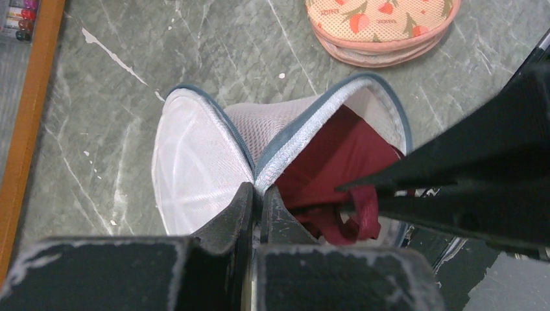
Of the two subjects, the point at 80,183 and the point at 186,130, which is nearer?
the point at 186,130

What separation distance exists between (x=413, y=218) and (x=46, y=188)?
14.01 inches

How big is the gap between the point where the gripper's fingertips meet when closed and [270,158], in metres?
0.019

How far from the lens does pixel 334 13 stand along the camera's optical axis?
317 millimetres

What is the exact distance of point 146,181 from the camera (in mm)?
310

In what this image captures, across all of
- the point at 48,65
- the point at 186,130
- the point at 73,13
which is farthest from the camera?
the point at 73,13

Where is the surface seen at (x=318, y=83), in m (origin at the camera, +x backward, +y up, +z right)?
(-0.341, 0.089, 0.054)

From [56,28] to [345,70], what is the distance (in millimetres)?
329

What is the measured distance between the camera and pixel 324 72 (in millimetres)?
343

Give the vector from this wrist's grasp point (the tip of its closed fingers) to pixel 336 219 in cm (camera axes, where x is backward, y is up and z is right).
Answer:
(-0.6, -1.7, 4.0)

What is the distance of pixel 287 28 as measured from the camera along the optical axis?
1.133 ft

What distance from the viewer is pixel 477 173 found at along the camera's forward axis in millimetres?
106

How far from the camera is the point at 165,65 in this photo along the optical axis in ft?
1.071

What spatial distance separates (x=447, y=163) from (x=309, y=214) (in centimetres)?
7.2

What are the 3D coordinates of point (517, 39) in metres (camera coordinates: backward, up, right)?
(-0.374, 0.159, 0.329)

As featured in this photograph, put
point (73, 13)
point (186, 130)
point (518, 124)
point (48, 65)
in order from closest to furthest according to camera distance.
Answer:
point (518, 124) → point (186, 130) → point (48, 65) → point (73, 13)

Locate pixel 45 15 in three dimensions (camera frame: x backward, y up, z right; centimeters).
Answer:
(-29.9, 15.4, -24.7)

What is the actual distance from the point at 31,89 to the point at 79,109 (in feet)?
0.145

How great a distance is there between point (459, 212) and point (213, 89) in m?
0.281

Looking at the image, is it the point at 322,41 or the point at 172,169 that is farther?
the point at 322,41

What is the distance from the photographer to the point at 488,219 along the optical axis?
0.100m

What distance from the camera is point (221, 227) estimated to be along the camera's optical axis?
0.088 m

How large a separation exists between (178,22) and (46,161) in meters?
0.217

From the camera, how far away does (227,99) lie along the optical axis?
329 mm

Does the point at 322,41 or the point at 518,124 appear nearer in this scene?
the point at 518,124

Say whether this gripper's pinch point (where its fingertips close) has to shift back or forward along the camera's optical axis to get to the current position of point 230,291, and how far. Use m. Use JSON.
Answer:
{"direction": "back", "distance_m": 0.093}

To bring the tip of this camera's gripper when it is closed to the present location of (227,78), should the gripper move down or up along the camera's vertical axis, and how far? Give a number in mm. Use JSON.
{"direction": "up", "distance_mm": 111}
